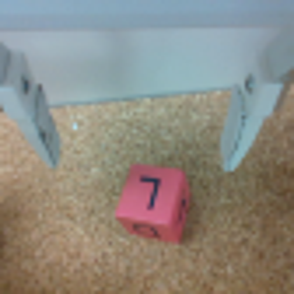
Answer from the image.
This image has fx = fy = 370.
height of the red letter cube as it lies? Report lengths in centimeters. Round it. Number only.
4
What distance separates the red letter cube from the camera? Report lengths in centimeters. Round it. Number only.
21
